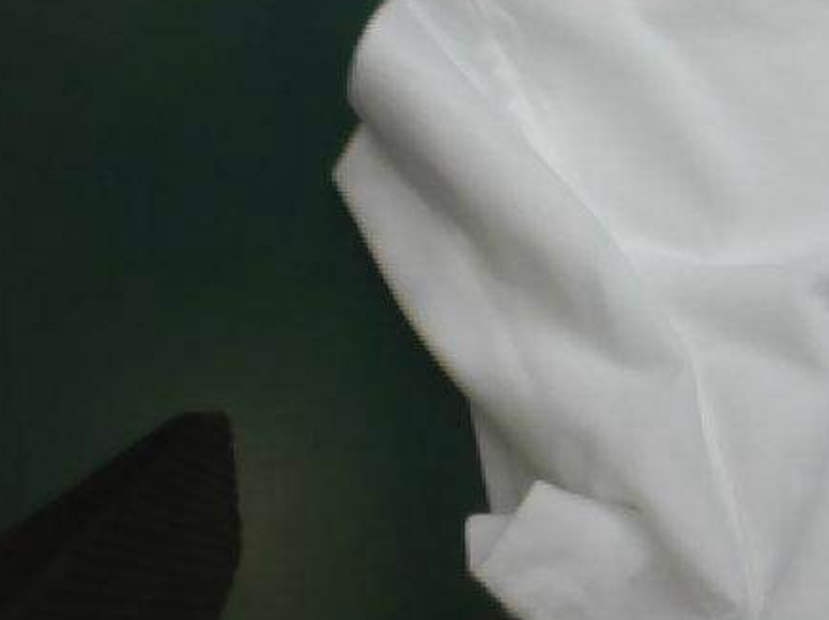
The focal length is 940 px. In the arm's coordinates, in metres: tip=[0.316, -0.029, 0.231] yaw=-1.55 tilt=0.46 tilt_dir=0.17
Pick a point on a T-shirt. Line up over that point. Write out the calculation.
T-shirt: at (738, 296)
Spot straight below the gripper: (583, 391)
Error right in the image ≈ 0.043 m
Error up in the image ≈ 0.024 m
Image right, in the arm's axes = (cos(yaw), sin(yaw)) = (cos(-1.55), sin(-1.55)) = (0.021, -1.000)
Image up, in the arm's axes = (-sin(yaw), cos(yaw)) = (1.000, 0.021)
Move = error right × image right + error up × image up = 0.043 × (0.021, -1.000) + 0.024 × (1.000, 0.021) = (0.025, -0.042) m
Target = tip + move = (0.316, -0.029) + (0.025, -0.042) = (0.341, -0.071) m
Distance to move = √(0.025² + (-0.042)²) = 0.049 m
Already lined up (within 0.02 m)? 0.049 ≥ 0.02, so no
